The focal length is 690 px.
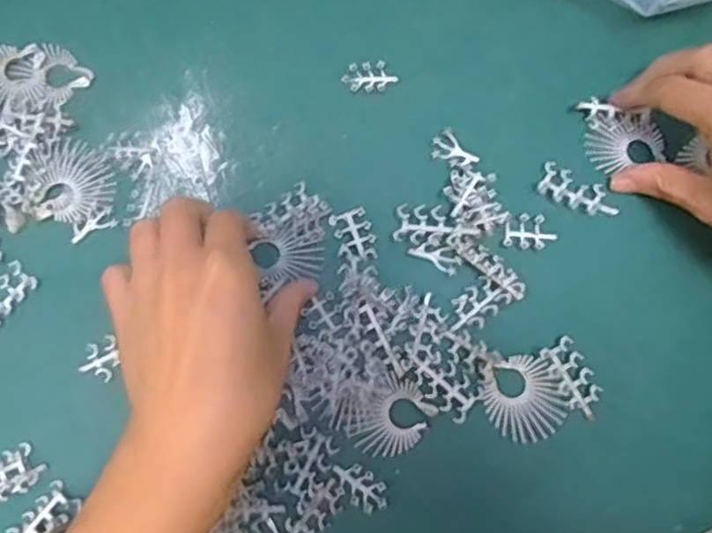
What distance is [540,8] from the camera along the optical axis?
1.319 feet

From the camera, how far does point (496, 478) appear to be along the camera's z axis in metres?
0.337

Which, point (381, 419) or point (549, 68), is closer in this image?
point (381, 419)

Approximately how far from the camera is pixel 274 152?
1.208 ft

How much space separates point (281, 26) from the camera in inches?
15.13

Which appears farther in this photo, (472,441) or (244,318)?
(472,441)

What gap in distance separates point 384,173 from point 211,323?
0.466ft

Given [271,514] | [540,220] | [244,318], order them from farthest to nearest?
[540,220]
[271,514]
[244,318]

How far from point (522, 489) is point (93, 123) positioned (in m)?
0.287

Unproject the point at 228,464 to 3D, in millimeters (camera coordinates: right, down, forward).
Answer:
(-49, 75, 260)

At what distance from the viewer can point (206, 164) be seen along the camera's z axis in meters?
0.366

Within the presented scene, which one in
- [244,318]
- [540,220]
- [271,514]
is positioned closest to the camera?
[244,318]

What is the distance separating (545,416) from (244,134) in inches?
8.32

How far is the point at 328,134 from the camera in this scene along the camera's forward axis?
1.222 ft

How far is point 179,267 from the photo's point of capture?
0.281m

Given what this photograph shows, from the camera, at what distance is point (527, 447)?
0.341 m

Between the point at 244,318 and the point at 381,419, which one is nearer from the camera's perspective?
the point at 244,318

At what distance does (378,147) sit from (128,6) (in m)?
0.163

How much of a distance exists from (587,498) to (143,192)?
0.877 feet

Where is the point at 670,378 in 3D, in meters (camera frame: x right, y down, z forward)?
(0.155, 0.055, 0.354)

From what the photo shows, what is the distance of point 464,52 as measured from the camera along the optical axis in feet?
1.280

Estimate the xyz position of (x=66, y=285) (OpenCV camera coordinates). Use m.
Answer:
(-0.147, 0.009, 0.344)

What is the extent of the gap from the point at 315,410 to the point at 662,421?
16.9 centimetres
